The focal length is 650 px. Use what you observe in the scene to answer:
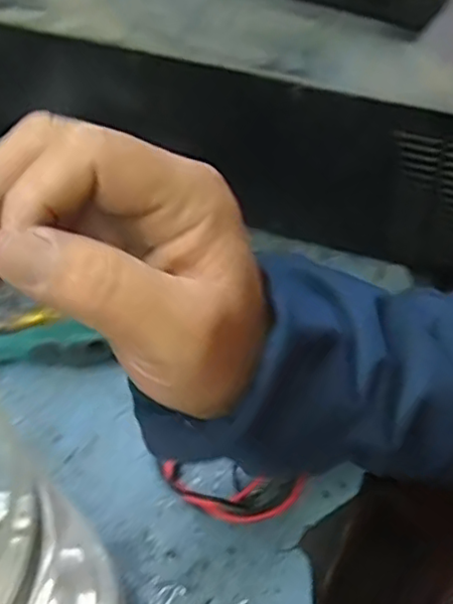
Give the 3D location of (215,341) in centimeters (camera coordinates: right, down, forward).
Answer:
(-0.3, 1.4, 21.7)

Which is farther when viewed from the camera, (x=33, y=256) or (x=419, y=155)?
(x=419, y=155)

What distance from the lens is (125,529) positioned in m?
0.392

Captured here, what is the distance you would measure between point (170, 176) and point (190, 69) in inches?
10.78

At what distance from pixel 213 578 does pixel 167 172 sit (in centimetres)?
24.9

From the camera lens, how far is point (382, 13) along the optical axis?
45.3cm

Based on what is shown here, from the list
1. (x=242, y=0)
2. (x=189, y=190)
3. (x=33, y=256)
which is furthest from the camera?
(x=242, y=0)

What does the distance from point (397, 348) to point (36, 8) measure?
0.386 m

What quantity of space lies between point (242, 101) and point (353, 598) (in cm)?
44.8

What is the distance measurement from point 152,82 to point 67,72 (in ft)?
0.222

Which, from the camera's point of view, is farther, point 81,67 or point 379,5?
point 81,67

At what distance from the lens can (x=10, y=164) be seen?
223 mm

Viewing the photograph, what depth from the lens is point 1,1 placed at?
0.515 metres

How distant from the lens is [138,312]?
203mm

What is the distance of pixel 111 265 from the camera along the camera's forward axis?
7.87 inches

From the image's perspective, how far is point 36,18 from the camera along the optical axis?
49.7 cm

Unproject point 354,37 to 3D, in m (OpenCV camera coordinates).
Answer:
(0.088, -0.177, 0.450)

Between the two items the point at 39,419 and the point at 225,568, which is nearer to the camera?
the point at 225,568

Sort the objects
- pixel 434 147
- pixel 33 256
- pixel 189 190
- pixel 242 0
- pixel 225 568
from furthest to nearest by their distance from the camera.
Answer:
pixel 242 0
pixel 434 147
pixel 225 568
pixel 189 190
pixel 33 256

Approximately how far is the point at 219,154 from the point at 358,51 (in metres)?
0.125

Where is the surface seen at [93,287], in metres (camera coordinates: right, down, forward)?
(-0.040, -0.004, 0.199)

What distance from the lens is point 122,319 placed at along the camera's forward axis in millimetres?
204

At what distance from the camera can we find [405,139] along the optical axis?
1.362 ft
